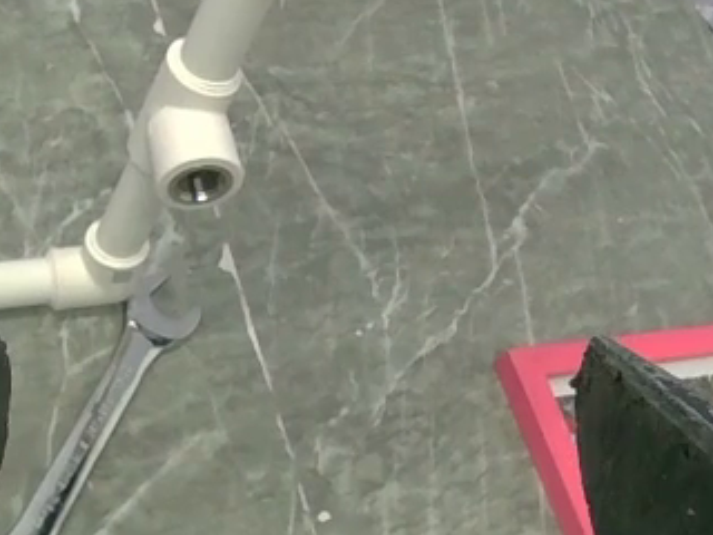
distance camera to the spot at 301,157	65.7 centimetres
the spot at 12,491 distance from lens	46.0 centimetres
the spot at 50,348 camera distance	50.7 centimetres
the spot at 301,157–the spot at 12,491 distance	29.8 centimetres
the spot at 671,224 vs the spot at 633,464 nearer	The spot at 633,464
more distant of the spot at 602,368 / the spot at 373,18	The spot at 373,18
